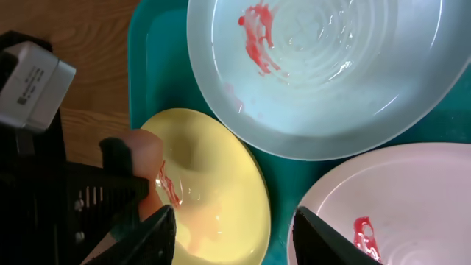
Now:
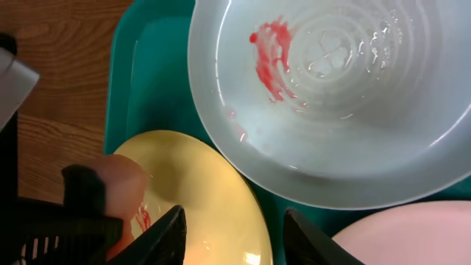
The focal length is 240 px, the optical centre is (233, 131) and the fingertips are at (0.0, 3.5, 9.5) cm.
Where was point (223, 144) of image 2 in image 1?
[223, 115]
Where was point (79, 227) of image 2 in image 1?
[114, 182]
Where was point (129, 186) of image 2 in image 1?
[150, 151]
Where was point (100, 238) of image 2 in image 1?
[132, 192]
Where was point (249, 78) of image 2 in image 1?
[240, 56]
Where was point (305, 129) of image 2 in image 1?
[290, 97]
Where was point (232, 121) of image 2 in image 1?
[231, 95]
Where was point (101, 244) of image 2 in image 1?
[133, 196]
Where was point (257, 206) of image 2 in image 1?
[257, 168]
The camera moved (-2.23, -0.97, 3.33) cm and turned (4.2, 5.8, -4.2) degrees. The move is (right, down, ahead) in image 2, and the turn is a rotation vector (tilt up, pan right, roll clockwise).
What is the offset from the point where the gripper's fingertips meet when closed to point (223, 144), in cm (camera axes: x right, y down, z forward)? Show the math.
Same point in image 1: (223, 115)
Lens distortion: small
Corrected for the turn = (223, 115) rotated by (-4.2, -5.8, 4.2) degrees = (199, 131)
Shift in x = 199 - 223 = -24 px
Pixels from centre = 199 - 233 = -34 px
Depth = (focal length * move right - pixels from centre * move ahead) / shift = (240 * (-2.23) - (-34) * 3.33) / (-24) = (-535.2 - (-113.22)) / (-24) = -421.98 / (-24) = 17.6 cm
Right of the camera = (x - centre x) * depth / focal length = (223 - 233) * 17.6 / 240 = -0.7 cm
Down from the camera = (y - centre y) * depth / focal length = (144 - 131) * 17.6 / 240 = 1.0 cm
From the fingertips = (right, down, depth) - fingertips = (-0.7, 1.0, 17.6) - (0.0, 3.5, 9.5) = (-0.7, -2.5, 8.1) cm
Between the fingers? no
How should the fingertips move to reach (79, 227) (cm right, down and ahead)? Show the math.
Same point in image 1: (114, 182)
Lens distortion: small
Corrected for the turn = (114, 182) rotated by (-4.2, -5.8, 4.2) degrees = (75, 194)
Shift in y = 194 - 227 = -33 px
Pixels from centre = 194 - 131 = 63 px
Depth = (focal length * move down - pixels from centre * move ahead) / shift = (240 * (-0.97) - 63 * 3.33) / (-33) = (-232.8 - 209.79) / (-33) = -442.59 / (-33) = 13.4 cm
Right of the camera = (x - centre x) * depth / focal length = (79 - 233) * 13.4 / 240 = -8.6 cm
Down from the camera = (y - centre y) * depth / focal length = (227 - 131) * 13.4 / 240 = 5.4 cm
From the fingertips = (right, down, depth) - fingertips = (-8.6, 5.4, 13.4) - (0.0, 3.5, 9.5) = (-8.6, 1.9, 3.9) cm
Between the fingers? no
